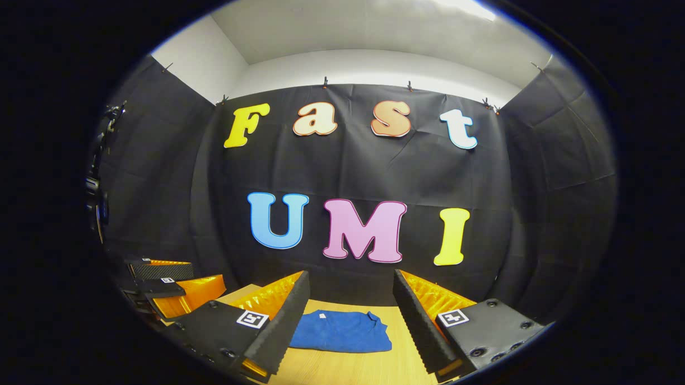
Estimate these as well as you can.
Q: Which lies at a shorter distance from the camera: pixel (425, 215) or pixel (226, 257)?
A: Pixel (425, 215).
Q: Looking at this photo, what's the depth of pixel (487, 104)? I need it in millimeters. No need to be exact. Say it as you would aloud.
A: Seven hundred thirty-nine millimetres.
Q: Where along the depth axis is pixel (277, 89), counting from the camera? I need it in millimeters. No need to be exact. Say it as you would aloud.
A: Nine hundred sixty-four millimetres.
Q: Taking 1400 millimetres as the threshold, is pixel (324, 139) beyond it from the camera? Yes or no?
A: No.
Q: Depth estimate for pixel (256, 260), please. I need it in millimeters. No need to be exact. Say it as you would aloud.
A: Eight hundred sixty-four millimetres.
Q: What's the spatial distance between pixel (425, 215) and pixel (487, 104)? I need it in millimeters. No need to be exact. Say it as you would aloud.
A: Nine hundred fifty-four millimetres.
